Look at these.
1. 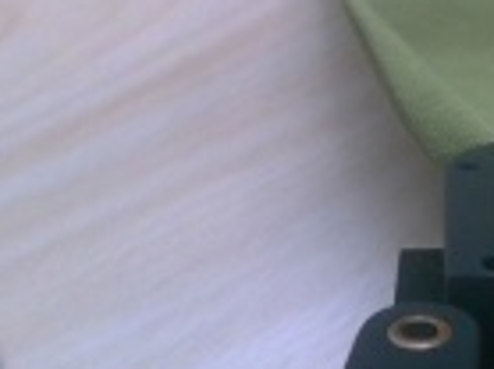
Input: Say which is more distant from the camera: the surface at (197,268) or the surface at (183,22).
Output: the surface at (183,22)
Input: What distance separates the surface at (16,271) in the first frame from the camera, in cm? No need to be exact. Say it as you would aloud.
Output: sixteen centimetres
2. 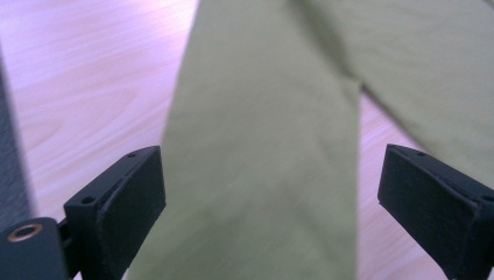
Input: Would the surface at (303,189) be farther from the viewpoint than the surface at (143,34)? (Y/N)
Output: N
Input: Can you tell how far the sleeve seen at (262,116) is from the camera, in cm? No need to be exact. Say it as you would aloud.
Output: seventeen centimetres
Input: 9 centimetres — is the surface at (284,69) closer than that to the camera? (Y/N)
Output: N
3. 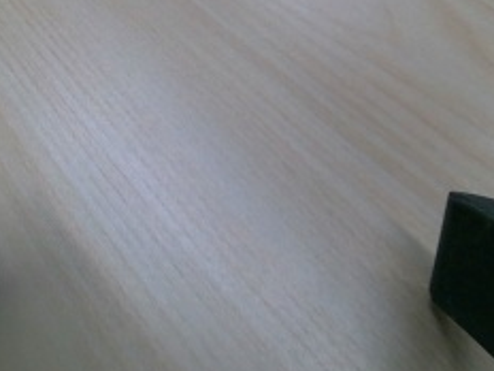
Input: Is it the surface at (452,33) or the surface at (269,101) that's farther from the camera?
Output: the surface at (452,33)
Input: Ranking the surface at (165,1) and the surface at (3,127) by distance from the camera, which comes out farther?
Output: the surface at (165,1)
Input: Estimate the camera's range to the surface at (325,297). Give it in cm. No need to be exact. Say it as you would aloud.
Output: ten centimetres
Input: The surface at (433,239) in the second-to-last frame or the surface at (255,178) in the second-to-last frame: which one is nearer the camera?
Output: the surface at (433,239) in the second-to-last frame
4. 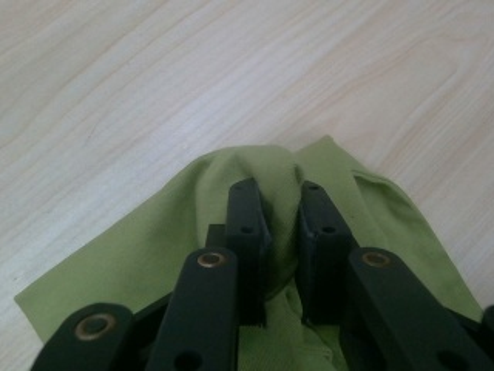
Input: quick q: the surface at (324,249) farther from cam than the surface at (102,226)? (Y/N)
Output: N
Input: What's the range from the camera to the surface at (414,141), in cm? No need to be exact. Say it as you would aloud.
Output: twenty centimetres
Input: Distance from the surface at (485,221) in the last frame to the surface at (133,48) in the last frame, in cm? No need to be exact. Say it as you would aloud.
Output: twenty-three centimetres
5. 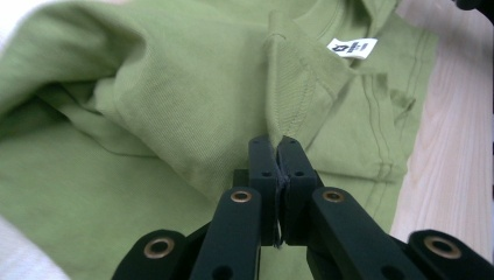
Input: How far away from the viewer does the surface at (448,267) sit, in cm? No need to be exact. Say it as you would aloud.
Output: five centimetres
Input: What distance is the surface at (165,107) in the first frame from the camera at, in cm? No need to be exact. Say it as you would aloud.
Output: seventeen centimetres
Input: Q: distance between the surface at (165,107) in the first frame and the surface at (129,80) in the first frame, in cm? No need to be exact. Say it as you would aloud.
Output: one centimetre
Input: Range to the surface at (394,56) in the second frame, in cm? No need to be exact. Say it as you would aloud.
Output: twenty centimetres
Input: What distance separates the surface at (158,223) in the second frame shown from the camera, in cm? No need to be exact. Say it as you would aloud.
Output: thirteen centimetres
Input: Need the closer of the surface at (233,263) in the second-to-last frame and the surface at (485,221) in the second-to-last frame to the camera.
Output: the surface at (233,263) in the second-to-last frame
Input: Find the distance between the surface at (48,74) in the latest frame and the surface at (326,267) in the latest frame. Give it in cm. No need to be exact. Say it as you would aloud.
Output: twelve centimetres
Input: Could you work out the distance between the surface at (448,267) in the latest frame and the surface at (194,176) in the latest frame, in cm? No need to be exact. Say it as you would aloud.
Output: eight centimetres
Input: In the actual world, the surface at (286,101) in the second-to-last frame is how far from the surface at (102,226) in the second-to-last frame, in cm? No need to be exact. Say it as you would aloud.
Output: twelve centimetres
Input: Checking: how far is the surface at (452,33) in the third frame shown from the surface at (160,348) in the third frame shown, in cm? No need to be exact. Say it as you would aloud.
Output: twelve centimetres
